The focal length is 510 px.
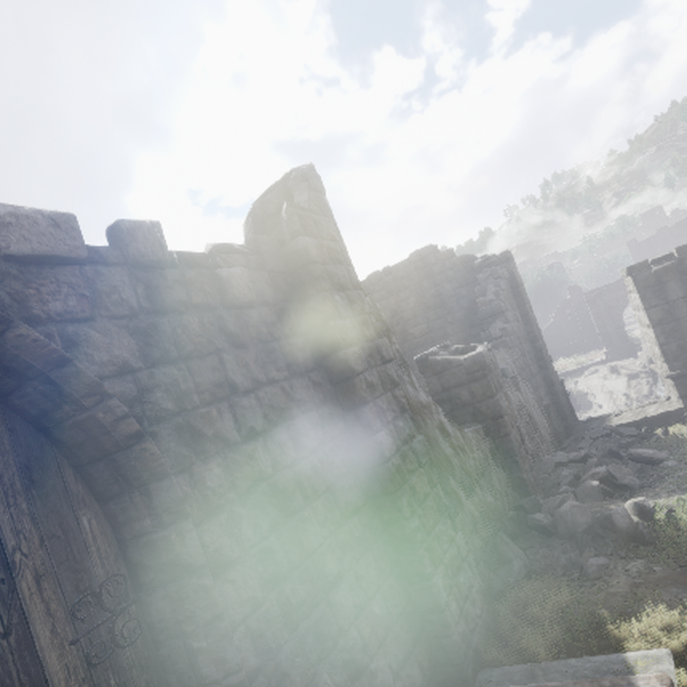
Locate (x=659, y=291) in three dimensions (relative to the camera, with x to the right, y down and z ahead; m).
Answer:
(10.12, -1.61, 16.82)

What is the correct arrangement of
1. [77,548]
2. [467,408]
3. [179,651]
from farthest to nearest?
[467,408], [179,651], [77,548]

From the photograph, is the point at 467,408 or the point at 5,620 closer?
the point at 5,620

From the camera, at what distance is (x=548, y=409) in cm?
1772

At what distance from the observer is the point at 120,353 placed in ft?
12.2

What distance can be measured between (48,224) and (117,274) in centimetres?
59

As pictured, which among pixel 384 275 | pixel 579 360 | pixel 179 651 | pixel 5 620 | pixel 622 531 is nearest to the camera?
pixel 5 620

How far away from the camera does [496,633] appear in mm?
6690

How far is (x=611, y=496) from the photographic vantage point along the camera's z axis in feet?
35.2

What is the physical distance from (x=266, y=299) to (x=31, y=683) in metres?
3.85

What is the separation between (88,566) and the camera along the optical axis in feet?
10.8

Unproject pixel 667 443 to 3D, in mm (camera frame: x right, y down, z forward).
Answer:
(9199, 2889, 14614)

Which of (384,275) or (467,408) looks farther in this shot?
(384,275)

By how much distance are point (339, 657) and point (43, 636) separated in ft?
8.65

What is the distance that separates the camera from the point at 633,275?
55.9 ft

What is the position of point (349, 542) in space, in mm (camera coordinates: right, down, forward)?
(55, 2109, 5261)

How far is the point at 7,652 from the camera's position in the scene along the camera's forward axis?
2725 millimetres

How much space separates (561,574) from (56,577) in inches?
295

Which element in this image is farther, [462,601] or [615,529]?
[615,529]

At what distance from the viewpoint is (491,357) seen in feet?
38.2

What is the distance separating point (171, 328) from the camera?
13.9ft

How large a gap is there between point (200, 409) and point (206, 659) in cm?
185

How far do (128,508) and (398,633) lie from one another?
3.44 metres
